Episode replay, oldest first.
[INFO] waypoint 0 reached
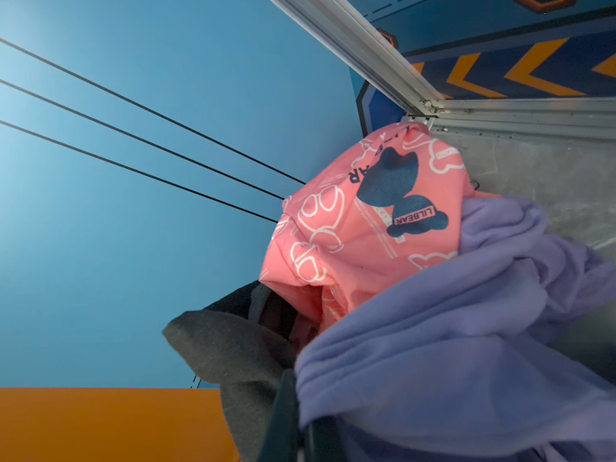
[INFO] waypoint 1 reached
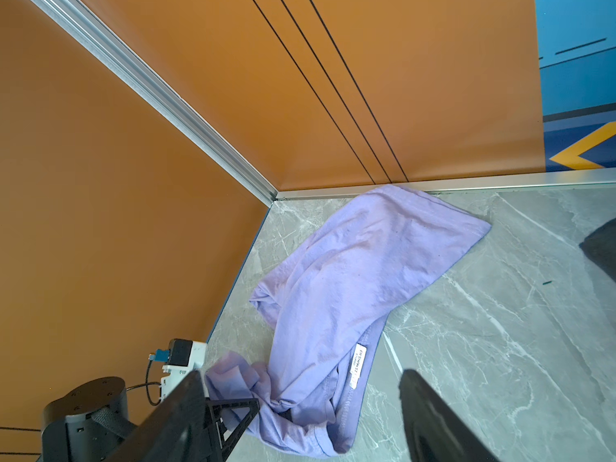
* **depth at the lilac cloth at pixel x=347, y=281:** 45 centimetres
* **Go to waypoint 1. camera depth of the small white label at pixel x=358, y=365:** 40 centimetres
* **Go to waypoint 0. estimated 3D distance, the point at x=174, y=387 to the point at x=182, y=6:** 53 centimetres
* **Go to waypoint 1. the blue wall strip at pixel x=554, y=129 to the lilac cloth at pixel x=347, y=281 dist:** 33 centimetres
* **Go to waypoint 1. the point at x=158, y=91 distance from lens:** 57 centimetres
